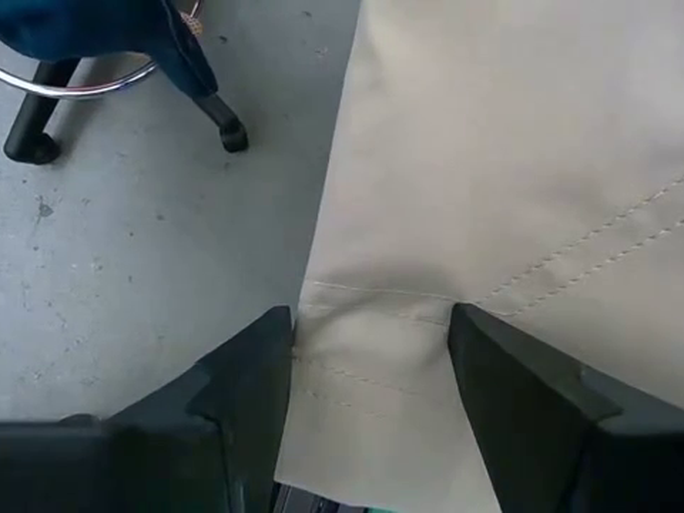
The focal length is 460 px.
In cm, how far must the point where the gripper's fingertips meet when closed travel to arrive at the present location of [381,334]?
0.2

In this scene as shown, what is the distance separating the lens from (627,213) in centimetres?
11.1

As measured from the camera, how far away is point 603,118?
0.361ft

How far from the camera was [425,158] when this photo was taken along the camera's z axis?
0.111 m

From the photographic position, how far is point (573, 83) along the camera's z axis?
4.34 inches

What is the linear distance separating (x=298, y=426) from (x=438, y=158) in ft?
0.244

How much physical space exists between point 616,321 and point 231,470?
94 mm

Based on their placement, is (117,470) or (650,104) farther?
(650,104)

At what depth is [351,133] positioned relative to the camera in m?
0.112

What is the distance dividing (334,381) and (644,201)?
86 millimetres

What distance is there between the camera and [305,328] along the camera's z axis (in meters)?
0.110

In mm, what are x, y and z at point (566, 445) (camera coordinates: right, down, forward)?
(32, 27, 65)

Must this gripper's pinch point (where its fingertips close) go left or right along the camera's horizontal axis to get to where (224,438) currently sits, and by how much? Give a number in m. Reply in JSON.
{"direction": "left", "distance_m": 0.022}

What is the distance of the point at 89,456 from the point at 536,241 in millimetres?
103

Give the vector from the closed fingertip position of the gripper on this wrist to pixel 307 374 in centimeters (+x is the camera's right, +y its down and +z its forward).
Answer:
(-1.6, 1.0, 0.4)

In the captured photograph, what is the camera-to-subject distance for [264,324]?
3.64 inches

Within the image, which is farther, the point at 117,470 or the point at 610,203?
the point at 610,203

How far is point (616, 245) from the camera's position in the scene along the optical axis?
0.111m

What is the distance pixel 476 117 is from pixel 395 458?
8.6 cm

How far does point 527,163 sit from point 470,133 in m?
0.015

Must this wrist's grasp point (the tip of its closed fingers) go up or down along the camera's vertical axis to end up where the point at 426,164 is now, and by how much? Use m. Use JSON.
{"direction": "up", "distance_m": 0.041}

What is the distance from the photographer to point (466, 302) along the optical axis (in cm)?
11.1

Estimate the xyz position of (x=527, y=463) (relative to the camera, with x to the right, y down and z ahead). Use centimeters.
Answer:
(3.0, 3.4, 7.5)

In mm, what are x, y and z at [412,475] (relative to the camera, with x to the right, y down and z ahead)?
(17, 55, 115)
